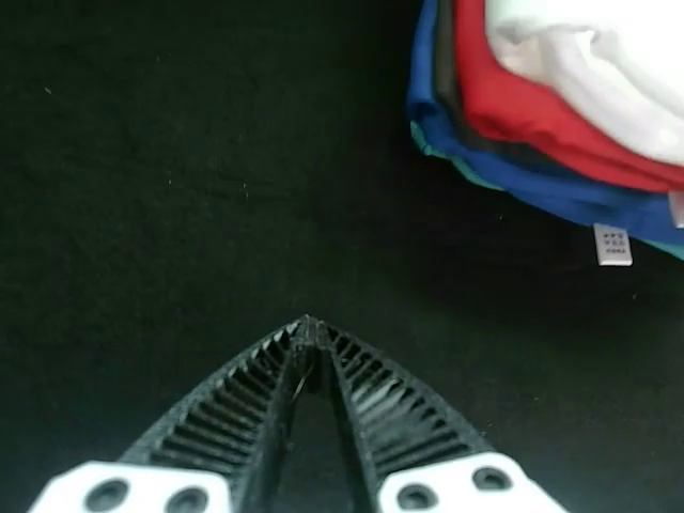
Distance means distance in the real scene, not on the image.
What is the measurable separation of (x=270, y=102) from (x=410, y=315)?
118 mm

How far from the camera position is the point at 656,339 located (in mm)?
220

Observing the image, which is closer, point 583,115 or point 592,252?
point 583,115

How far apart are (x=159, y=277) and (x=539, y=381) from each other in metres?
0.156

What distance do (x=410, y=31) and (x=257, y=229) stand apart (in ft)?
0.483

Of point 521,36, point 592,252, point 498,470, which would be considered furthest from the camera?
point 592,252

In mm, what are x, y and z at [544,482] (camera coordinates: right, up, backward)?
(72, -85, -182)

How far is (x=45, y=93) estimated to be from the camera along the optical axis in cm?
20.0

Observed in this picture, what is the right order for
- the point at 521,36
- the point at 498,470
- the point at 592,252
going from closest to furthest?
1. the point at 498,470
2. the point at 521,36
3. the point at 592,252

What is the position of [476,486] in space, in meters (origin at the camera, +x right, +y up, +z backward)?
(0.019, -0.036, -0.076)

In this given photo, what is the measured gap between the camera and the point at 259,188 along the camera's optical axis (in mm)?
205

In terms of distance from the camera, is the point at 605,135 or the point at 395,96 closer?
the point at 605,135

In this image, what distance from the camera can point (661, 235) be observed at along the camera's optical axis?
204 millimetres

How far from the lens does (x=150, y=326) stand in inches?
6.81

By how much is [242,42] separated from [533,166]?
14.9 cm

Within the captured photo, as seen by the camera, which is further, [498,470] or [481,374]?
[481,374]

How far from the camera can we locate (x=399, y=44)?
10.19 inches

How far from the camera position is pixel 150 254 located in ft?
0.602

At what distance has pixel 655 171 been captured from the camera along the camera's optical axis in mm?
178

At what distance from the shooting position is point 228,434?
9.0cm

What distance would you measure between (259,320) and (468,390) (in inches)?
3.40

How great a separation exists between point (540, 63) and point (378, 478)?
0.487 feet

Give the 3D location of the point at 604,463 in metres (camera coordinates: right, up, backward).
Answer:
(0.099, -0.081, -0.190)
